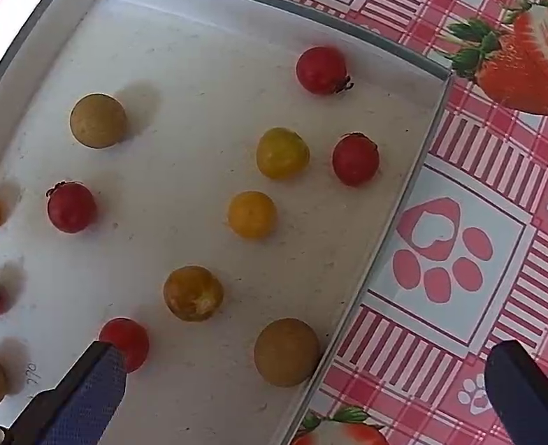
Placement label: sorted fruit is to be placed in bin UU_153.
Estimate the distance from the camera to the brown fruit at pixel (286, 351). [millimetres]
156 millimeters
what is distance of the surface at (145, 98) to the camera
[millimetres]
202 millimeters
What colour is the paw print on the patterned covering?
Pinkish red
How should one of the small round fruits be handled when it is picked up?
It should be grasped gently with light, even pressure so that it is neither crushed nor allowed to roll away.
Find how much deeper the surface at (221, 63) is than the surface at (47, 425) in this image. [millimetres]
129 millimeters
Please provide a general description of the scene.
A shallow, pale tray holds a number of small, round, fruit-like objects in red, yellow, orange and brown, spaced apart from one another. The tray rests on a surface covered with a patterned cloth showing strawberries, stripes and paw prints. The dark tips of a gripper are visible at the lower edges of the image.
distance from camera to the surface at (386, 44) in millimetres?
160 millimeters
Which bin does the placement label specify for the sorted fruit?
The label specifies bin UU_153 for the sorted fruit.
